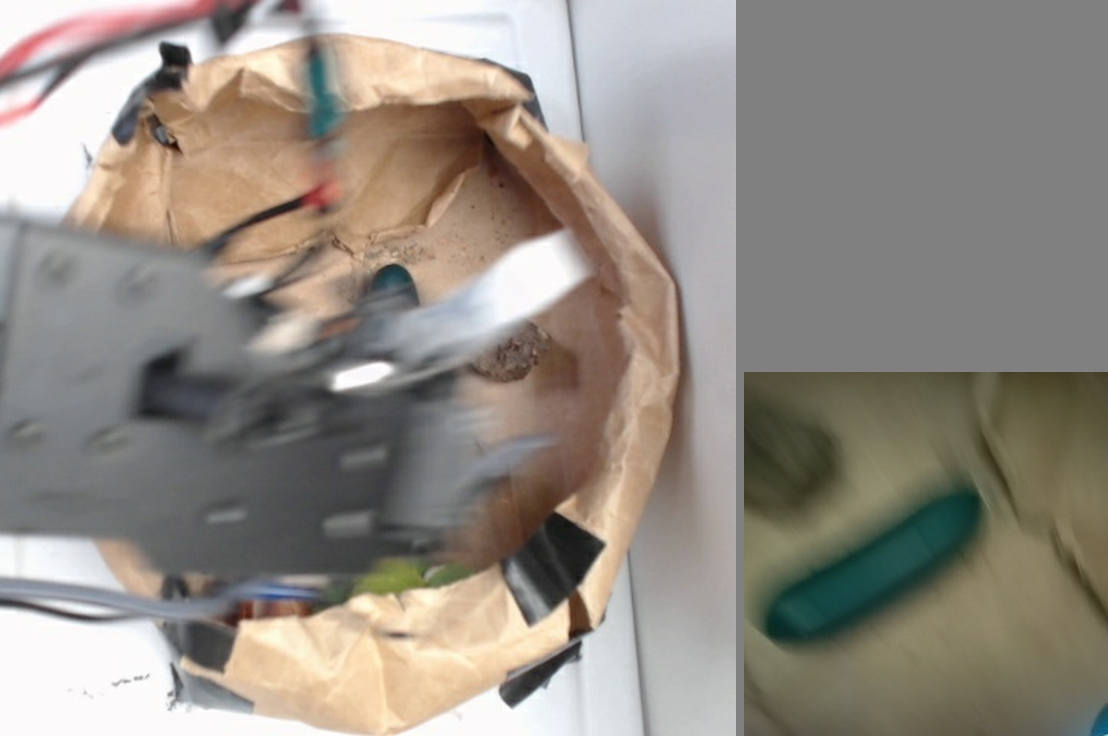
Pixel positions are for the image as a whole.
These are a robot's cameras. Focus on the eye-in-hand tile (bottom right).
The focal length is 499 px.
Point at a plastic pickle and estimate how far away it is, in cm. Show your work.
Location: (875, 566)
Opposite edges: (768, 636), (980, 510)
Span in pixels = sqrt((980 - 768)^2 + (636 - 510)^2) = 247 px
Real span ≈ 7.7 cm
Depth = focal length * real span / span in pixels = 499 * 7.7 / 247 = 15.6 cm
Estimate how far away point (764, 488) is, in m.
0.16
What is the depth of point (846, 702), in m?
0.15
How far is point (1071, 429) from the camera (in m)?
0.17
